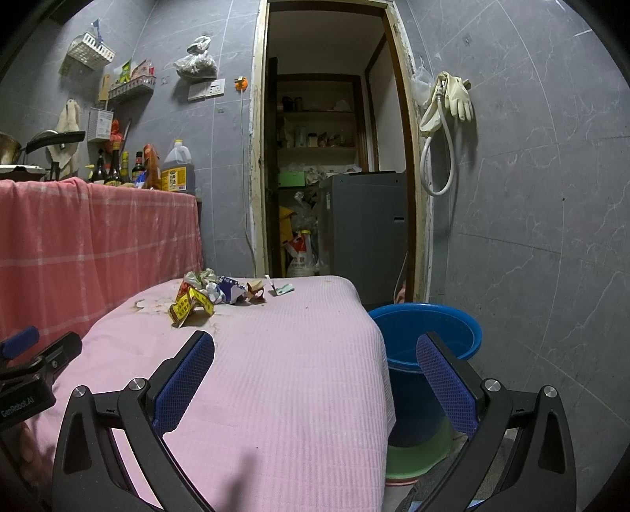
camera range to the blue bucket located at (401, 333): 22.1 inches
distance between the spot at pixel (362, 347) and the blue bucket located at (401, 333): 14.0 inches
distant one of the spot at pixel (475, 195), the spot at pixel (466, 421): the spot at pixel (475, 195)
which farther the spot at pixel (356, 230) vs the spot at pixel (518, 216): the spot at pixel (356, 230)
